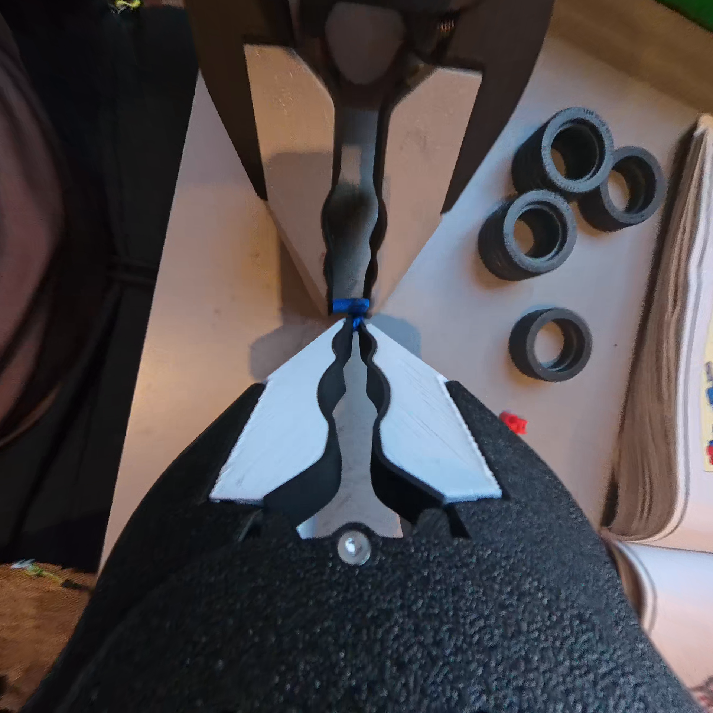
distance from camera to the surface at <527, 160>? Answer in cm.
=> Its depth is about 15.9 centimeters.
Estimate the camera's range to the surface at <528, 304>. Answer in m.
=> 0.180 meters or so.
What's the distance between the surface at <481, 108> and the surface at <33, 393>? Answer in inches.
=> ~11.4 inches
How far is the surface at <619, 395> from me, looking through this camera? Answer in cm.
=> 19.2 centimeters from the camera.
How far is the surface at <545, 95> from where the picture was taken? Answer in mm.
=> It's 171 millimeters away.
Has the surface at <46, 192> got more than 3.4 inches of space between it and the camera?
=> Yes.
